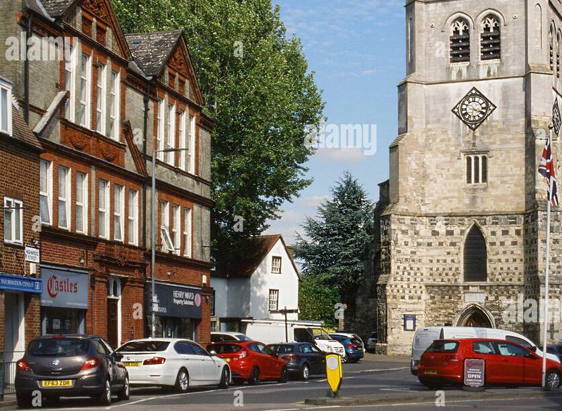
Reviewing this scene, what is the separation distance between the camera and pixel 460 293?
66.1 m

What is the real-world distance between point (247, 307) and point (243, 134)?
14000 millimetres

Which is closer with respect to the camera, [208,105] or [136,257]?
[136,257]

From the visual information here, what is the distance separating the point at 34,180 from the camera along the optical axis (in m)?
32.9

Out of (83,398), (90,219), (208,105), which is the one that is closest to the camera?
(83,398)

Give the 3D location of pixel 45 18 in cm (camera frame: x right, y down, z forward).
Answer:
(-679, -541, 3389)

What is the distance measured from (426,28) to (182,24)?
20382mm

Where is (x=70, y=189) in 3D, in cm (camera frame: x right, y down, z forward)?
(-632, -48, 3549)

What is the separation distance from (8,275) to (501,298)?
3945cm

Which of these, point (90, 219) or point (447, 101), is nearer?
point (90, 219)

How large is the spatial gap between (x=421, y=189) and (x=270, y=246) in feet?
30.4

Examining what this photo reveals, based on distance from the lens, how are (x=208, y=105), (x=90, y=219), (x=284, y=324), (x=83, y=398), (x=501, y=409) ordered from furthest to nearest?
1. (x=284, y=324)
2. (x=208, y=105)
3. (x=90, y=219)
4. (x=83, y=398)
5. (x=501, y=409)

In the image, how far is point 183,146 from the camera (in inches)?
1791

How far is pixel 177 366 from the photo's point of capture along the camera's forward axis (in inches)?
1168

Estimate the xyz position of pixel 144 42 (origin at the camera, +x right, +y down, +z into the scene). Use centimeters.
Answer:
(-531, -636, 4565)

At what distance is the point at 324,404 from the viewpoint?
23.9m

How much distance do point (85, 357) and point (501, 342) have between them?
13037mm

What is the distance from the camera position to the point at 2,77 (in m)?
31.7

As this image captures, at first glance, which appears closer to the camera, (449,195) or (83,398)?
(83,398)

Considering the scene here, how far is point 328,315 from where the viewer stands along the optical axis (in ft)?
255

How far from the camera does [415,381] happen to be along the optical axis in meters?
38.2

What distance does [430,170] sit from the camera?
66.9 m

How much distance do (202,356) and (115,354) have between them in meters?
4.92
